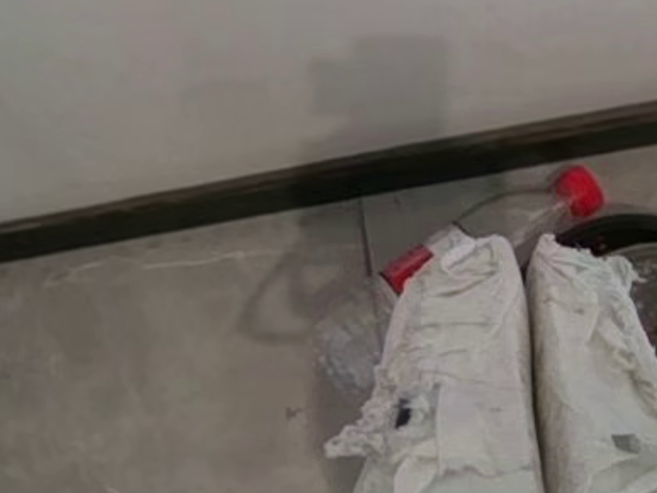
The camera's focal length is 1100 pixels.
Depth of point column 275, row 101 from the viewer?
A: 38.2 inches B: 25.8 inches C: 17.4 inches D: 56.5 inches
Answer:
B
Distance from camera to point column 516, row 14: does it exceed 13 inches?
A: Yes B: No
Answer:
A
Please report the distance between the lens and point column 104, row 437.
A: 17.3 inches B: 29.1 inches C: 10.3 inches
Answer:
B
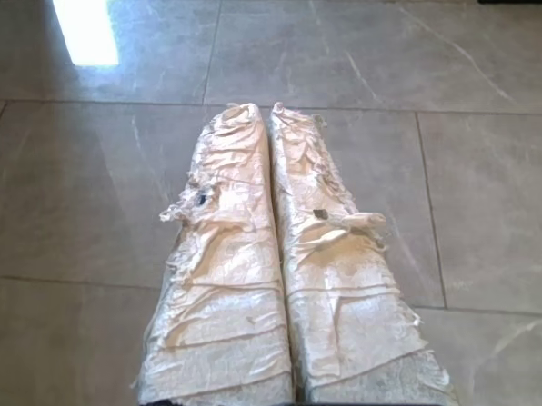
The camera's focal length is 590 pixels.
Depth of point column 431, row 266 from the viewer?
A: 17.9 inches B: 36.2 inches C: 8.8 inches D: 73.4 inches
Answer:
B
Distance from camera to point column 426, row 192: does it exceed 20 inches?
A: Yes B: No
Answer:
A
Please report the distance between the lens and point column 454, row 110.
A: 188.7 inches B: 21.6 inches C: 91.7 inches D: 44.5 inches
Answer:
D
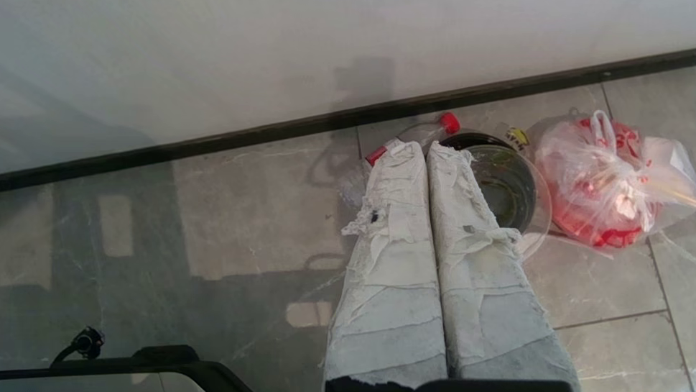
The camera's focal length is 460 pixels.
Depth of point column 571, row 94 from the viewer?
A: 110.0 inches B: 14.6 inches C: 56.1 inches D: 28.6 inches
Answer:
D
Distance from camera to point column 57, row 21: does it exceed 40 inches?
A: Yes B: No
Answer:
B
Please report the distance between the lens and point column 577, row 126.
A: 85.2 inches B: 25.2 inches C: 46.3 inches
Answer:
B
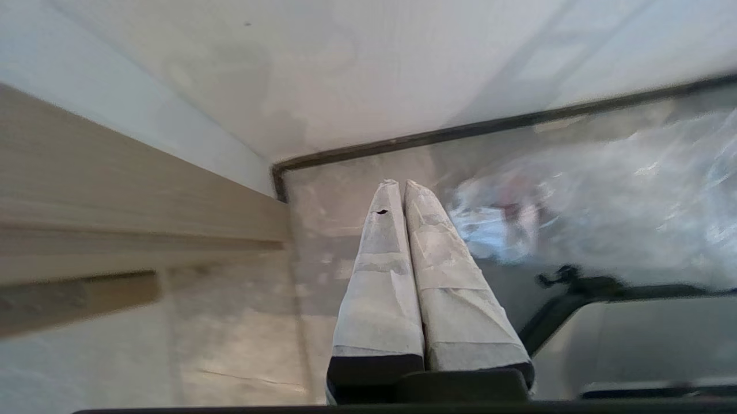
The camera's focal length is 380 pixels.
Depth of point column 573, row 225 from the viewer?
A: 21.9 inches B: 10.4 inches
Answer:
A
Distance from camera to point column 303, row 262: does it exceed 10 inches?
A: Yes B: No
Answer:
A
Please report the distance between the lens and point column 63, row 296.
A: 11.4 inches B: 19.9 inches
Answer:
B
